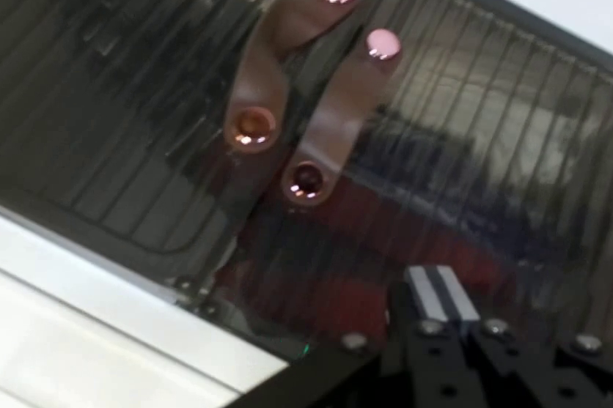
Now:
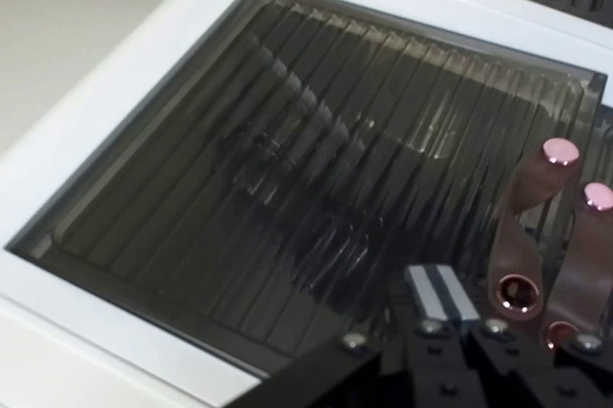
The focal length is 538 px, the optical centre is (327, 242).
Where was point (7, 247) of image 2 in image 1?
out of view
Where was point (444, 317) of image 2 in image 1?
on the gripper
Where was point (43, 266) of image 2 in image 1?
out of view
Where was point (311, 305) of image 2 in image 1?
[52, 133]
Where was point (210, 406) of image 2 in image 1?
out of view
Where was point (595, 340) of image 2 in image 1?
on the gripper
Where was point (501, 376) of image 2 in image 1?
on the gripper
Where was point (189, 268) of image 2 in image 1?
out of view
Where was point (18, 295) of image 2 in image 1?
out of view
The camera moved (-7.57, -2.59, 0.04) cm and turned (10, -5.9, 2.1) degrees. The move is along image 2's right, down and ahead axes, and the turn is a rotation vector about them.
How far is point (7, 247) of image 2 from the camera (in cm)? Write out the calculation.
Match in image 1: out of view, so can't triangulate
Depth ≈ 21.2 cm
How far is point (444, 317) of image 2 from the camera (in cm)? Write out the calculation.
Match in image 1: it moves with the camera, so can't triangulate
Depth ≈ 13.8 cm
